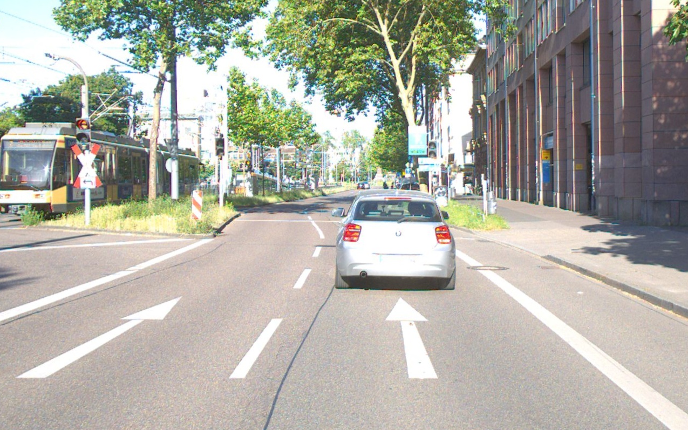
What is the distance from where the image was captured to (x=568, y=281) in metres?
14.0

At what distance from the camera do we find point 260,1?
2994 cm

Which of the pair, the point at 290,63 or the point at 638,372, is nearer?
the point at 638,372

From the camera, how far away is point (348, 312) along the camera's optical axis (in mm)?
10532

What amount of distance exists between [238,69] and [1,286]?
46521 millimetres

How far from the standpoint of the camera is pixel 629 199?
96.5 ft

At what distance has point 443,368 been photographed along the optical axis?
24.5 ft

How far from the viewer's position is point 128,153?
4065 cm

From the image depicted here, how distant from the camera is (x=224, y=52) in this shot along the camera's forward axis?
31962 mm

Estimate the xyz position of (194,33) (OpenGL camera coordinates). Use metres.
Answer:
(-5.70, 6.62, -33.66)

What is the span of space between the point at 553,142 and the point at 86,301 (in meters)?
35.0

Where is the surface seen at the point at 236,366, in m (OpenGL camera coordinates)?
(-0.91, -1.22, -7.54)

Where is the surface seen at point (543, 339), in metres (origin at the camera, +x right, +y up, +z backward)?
(1.98, -1.19, -8.61)

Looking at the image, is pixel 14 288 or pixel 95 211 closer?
pixel 14 288

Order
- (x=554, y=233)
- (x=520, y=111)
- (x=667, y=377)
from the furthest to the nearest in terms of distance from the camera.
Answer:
1. (x=520, y=111)
2. (x=554, y=233)
3. (x=667, y=377)

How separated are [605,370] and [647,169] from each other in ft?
68.5

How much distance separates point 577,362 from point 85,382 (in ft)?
13.4

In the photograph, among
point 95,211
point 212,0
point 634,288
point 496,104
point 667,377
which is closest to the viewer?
point 667,377

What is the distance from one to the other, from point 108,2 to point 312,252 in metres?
13.8

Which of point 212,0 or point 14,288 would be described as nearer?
point 14,288

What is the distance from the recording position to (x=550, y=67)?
1874 inches

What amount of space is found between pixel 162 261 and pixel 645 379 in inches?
477

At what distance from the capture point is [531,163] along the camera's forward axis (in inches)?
2115
